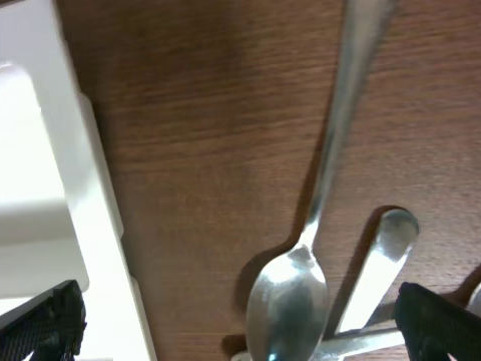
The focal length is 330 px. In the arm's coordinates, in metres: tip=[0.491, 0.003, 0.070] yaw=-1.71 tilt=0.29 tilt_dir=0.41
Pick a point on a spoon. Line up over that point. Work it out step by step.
Spoon: pixel (287, 312)
Spot straight below the gripper: (262, 220)
Gap right in the picture ≈ 0.014 m
Gap up in the picture ≈ -0.051 m
Picture right, in the arm's axes = (cos(yaw), sin(yaw)) = (cos(-1.71), sin(-1.71)) = (-0.139, -0.990)
Picture up, in the arm's axes = (-sin(yaw), cos(yaw)) = (0.990, -0.139)
Move = gap right × picture right + gap up × picture up = 0.014 × (-0.139, -0.990) + (-0.051) × (0.990, -0.139) = (-0.052, -0.007) m
Goal = tip + move = (0.491, 0.003) + (-0.052, -0.007) = (0.439, -0.004) m
Length of the move = √((-0.052)² + (-0.007)²) = 0.052 m
Lined up already (within 0.02 m)? 0.052 ≥ 0.02, so no
